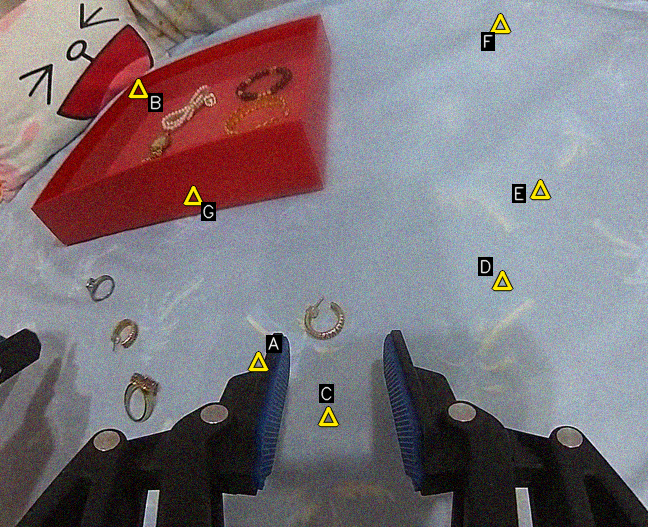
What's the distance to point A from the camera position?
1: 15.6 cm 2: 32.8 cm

1

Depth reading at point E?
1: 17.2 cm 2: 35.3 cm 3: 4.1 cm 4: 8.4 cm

1

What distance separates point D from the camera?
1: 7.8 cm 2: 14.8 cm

2

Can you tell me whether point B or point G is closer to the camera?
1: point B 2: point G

2

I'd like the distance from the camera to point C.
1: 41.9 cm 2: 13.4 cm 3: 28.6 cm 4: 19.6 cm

2

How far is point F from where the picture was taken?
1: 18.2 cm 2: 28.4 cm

2

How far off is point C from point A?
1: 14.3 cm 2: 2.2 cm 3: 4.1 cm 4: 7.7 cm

3

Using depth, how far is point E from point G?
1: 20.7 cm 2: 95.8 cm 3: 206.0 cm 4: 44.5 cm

1

